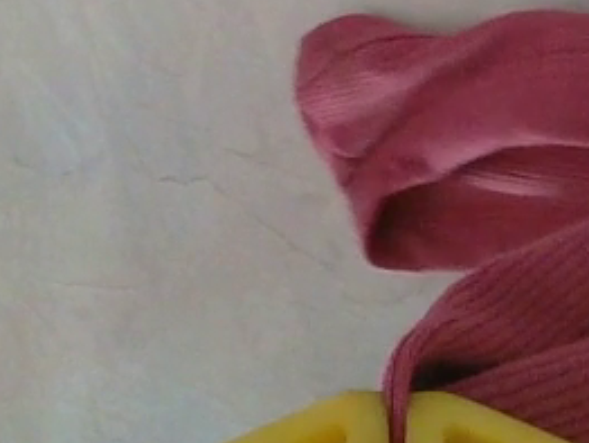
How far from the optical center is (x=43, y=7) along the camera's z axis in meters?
0.36

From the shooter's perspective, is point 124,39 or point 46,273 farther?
point 46,273

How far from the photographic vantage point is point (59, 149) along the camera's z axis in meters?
0.38

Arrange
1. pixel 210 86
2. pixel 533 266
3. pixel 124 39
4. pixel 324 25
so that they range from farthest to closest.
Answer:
pixel 124 39, pixel 210 86, pixel 324 25, pixel 533 266

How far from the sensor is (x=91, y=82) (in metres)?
0.35

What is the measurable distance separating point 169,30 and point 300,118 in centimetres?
6.6

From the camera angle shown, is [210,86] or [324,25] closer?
[324,25]

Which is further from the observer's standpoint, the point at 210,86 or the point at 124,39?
the point at 124,39

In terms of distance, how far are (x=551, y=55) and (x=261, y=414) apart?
18.6 cm

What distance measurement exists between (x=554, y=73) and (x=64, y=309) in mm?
284

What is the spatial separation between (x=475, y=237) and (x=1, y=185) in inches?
10.82

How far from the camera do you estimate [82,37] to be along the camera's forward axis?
13.50 inches

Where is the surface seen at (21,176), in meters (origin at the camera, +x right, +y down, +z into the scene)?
(-0.121, -0.021, 0.408)

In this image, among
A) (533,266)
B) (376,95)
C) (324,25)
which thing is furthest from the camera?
(324,25)

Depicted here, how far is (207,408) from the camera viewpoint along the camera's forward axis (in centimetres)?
34.9

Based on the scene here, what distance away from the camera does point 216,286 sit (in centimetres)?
32.4

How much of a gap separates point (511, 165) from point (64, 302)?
25.8 cm

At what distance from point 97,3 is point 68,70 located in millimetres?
38

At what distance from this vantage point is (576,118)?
184 millimetres

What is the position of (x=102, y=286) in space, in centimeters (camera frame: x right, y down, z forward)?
(-7.9, 2.6, 38.2)

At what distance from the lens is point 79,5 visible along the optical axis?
0.34m

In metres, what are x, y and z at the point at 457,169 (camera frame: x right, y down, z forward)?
(0.040, -0.013, 0.216)

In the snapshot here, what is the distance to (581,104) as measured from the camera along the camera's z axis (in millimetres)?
183
